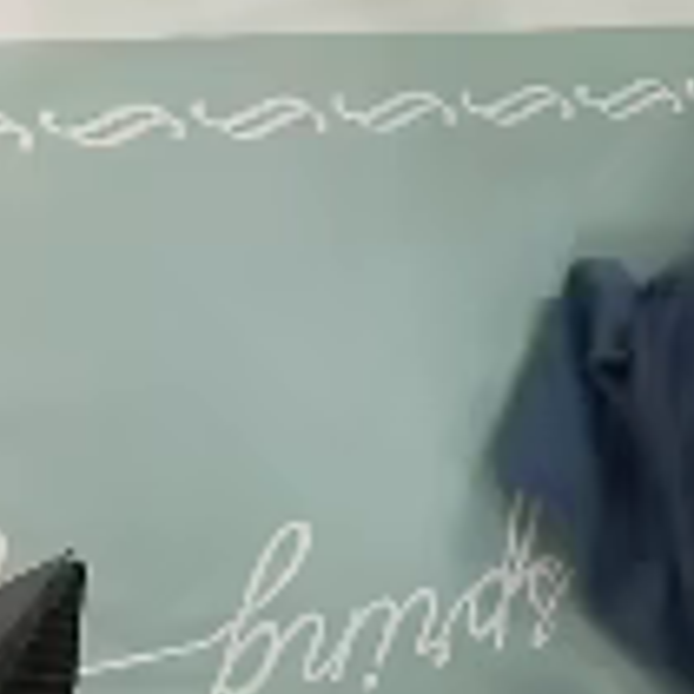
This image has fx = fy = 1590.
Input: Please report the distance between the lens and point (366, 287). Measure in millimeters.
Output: 371
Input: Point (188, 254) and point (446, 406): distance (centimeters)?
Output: 7.2
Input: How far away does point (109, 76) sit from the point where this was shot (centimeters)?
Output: 34.7
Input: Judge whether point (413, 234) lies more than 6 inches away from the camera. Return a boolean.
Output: True
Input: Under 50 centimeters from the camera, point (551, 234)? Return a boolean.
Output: True
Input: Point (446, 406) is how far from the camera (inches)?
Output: 14.9
